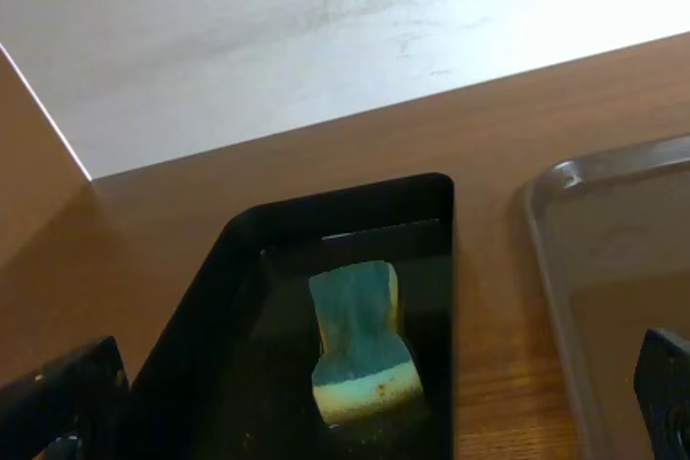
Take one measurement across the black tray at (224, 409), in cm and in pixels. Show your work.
Actual size: about 17.8 cm
Edges: (172, 318), (452, 318)
Apparent size = 452 - 172 = 280 px
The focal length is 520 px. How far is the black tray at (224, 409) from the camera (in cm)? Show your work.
Depth = focal length * actual size / apparent size = 520 * 17.8 / 280 = 33.1 cm
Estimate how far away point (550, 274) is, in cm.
32.5
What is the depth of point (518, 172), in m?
0.430
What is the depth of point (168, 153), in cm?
70.4
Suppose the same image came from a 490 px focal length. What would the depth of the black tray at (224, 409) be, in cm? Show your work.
Depth = focal length * actual size / apparent size = 490 * 17.8 / 280 = 31.1 cm
